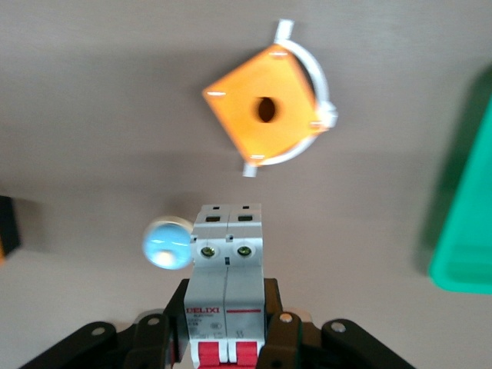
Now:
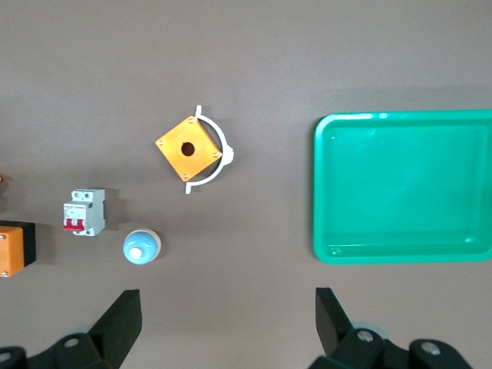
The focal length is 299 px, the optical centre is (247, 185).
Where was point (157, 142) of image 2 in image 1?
[208, 92]
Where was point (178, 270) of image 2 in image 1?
hidden
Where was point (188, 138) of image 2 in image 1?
[271, 90]
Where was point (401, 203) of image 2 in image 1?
out of view
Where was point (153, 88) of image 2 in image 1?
out of view
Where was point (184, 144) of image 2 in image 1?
[260, 99]
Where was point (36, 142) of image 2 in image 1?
out of view
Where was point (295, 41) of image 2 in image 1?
out of view
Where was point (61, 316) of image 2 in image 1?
[66, 312]
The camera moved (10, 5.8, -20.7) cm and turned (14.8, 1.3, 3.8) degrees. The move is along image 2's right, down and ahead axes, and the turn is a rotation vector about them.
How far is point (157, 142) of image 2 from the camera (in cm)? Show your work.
Same point in image 1: (208, 92)
Lens distortion: small
Corrected for the turn = (208, 92) rotated by (-14.8, -1.3, -3.8) degrees = (200, 175)
Parallax in x = 200 − 157 = 43 px
Pixels from centre = 200 − 247 = -47 px
Depth = (focal length × move right − pixels from centre × move ahead) ÷ parallax = (299 × 10 − (-47) × (-20.7)) ÷ 43 = (2990 − 972.9) ÷ 43 = 2017.1 ÷ 43 = 46.9 cm
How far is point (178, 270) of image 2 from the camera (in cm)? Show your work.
Same point in image 1: hidden, so can't triangulate
Estimated depth ≈ 56.0 cm
